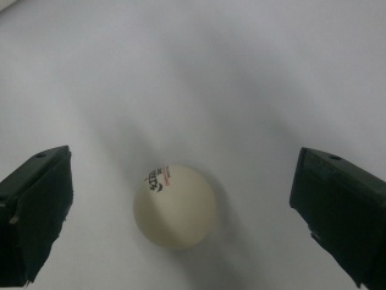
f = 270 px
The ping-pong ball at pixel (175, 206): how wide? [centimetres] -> 4 centimeters
